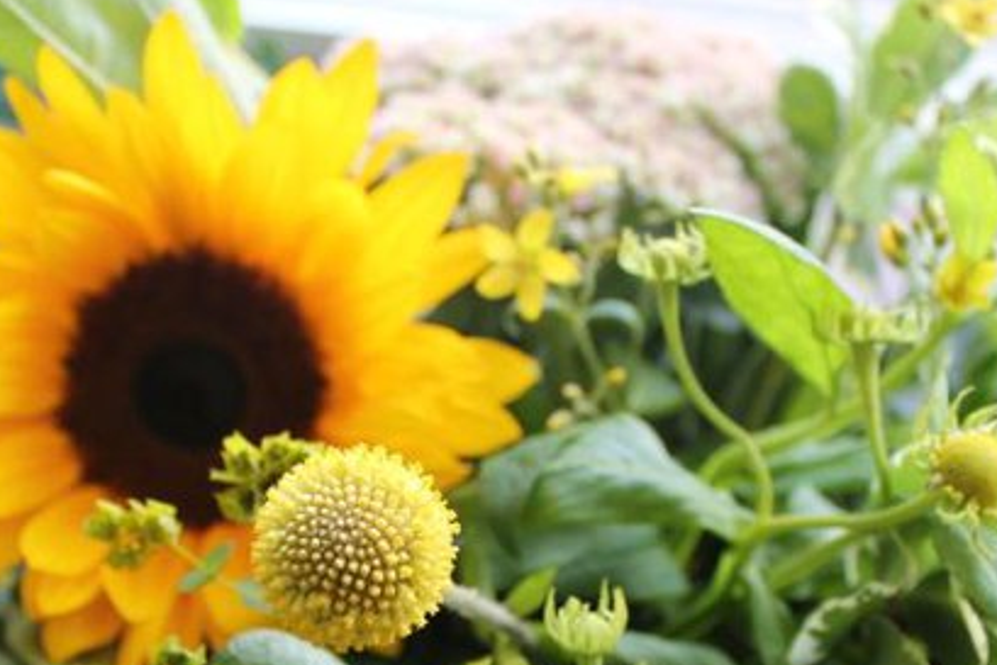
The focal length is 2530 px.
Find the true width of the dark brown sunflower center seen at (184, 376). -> 4.8cm.
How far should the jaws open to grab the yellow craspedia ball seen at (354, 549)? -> 3.0cm.
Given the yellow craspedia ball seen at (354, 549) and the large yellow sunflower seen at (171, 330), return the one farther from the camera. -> The large yellow sunflower.
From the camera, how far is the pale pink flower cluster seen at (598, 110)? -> 52.8cm.
